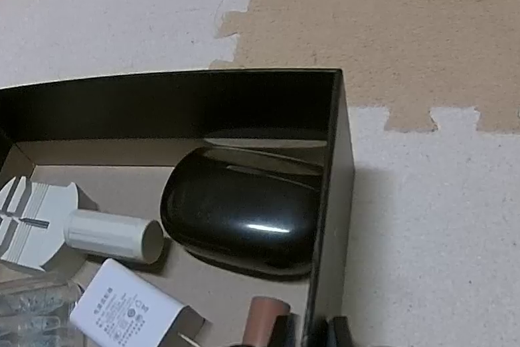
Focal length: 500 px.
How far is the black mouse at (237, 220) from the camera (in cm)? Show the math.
Physical size ≈ 5.0 cm
Edges: (230, 267), (249, 149)
Size in the image = √((249 - 230)² + (267 - 149)²) = 120 px
Distance from the camera = focal length · physical size / size in the image = 500 · 5.0 / 120 = 20.8 cm
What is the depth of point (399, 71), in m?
0.260
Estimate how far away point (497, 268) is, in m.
0.200
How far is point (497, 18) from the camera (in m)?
0.272
